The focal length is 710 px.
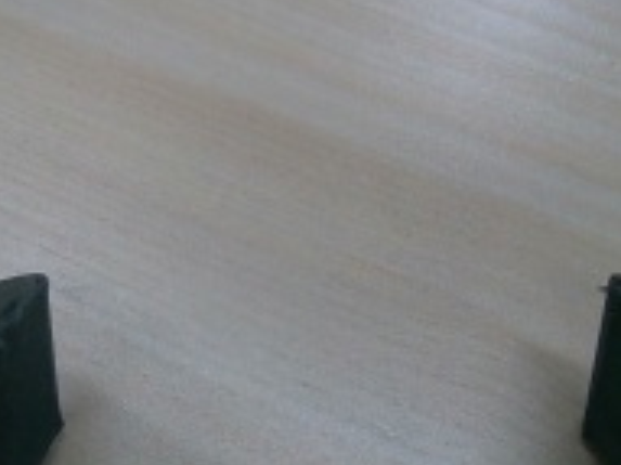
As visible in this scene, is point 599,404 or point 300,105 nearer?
point 599,404

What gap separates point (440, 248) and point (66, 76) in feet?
0.256

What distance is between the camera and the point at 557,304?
0.118m

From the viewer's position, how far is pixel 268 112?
0.134m

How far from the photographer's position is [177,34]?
5.64 inches

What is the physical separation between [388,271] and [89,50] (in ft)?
0.244

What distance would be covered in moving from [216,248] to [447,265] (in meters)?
0.039

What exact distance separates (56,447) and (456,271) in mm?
69

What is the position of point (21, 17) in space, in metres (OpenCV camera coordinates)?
(-0.060, -0.044, 0.143)

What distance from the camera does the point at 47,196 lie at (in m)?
0.121

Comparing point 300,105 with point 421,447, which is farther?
point 300,105

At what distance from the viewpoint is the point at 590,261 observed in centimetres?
12.2

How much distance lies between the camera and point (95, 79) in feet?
0.445

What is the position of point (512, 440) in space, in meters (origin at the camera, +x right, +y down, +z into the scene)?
(0.030, 0.031, 0.105)

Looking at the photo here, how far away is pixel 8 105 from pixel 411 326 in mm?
85

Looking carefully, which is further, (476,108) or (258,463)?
(476,108)

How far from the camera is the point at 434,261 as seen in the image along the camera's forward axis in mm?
120

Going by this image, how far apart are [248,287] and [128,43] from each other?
0.196ft

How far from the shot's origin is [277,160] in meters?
0.129

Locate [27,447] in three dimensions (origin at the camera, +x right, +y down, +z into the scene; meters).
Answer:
(-0.033, 0.025, 0.078)

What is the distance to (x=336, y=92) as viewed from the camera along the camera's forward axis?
13.8 centimetres
